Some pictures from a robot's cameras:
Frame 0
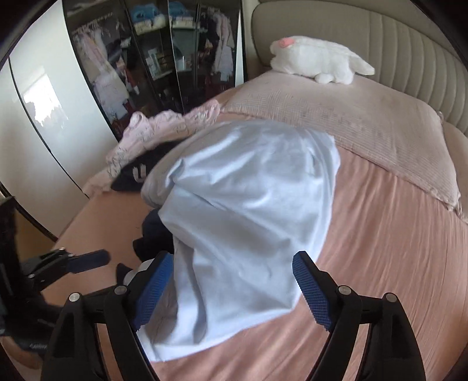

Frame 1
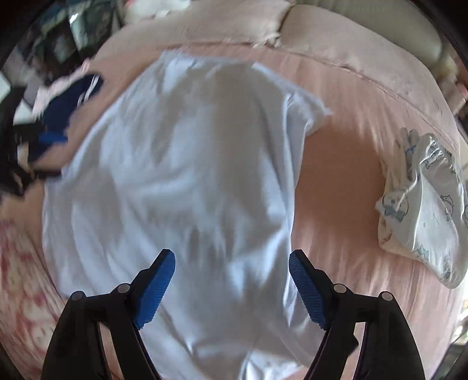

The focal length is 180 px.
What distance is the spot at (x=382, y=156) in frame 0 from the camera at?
24.3 cm

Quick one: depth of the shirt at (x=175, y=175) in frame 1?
21.3 cm

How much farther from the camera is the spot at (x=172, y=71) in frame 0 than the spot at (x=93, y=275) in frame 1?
85.2 cm

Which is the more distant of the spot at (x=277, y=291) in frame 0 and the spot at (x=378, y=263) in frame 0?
the spot at (x=378, y=263) in frame 0

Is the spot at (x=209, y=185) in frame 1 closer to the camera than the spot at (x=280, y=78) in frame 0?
yes

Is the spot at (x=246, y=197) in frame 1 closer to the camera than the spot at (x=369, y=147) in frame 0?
yes

